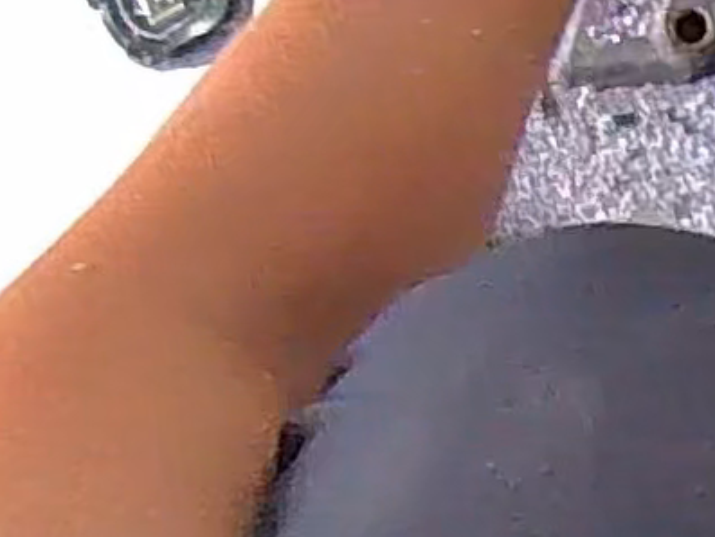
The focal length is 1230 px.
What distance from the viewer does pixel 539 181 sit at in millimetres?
595

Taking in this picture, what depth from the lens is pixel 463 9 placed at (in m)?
0.307

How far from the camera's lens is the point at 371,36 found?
0.289 metres

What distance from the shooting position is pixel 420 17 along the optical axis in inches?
11.77

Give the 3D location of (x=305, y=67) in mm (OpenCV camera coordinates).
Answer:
(-12, -45, 276)

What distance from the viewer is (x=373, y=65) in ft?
0.937

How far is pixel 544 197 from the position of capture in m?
0.594

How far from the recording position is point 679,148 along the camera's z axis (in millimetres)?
582

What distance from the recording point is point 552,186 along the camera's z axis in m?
0.593

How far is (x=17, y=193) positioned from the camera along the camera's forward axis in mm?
648
